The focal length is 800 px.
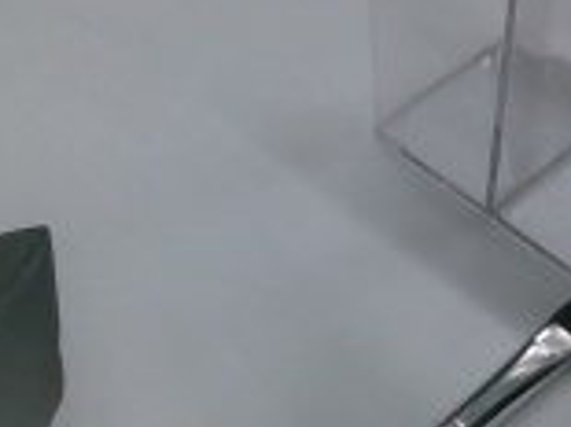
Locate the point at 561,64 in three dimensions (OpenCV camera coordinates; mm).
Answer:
(49, -26, 141)

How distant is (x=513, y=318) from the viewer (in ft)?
0.56

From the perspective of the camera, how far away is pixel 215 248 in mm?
192

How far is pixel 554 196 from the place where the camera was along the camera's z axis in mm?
163

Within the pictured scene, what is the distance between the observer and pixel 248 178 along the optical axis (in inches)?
8.11

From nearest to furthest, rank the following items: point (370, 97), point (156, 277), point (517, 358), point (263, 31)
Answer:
point (517, 358) → point (156, 277) → point (370, 97) → point (263, 31)

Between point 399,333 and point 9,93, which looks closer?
point 399,333

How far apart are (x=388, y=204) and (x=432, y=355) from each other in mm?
43

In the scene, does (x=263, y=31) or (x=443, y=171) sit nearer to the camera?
(x=443, y=171)

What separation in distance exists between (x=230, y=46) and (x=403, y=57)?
77 mm

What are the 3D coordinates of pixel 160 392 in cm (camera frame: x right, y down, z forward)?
(-2.6, 3.8, 16.8)

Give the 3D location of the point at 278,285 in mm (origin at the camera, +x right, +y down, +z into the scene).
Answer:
(-2, 16, 183)

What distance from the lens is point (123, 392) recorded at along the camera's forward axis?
169 mm

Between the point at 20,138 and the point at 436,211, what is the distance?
0.12 metres

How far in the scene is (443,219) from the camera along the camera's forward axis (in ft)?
0.62

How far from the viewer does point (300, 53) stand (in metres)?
0.24

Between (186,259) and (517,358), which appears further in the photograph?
(186,259)

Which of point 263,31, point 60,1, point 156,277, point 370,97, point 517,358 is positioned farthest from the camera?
point 60,1

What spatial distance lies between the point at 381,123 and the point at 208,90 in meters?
0.06

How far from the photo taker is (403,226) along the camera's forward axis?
0.19 metres

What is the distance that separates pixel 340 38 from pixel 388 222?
0.241 feet

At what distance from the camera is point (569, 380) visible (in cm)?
15.9
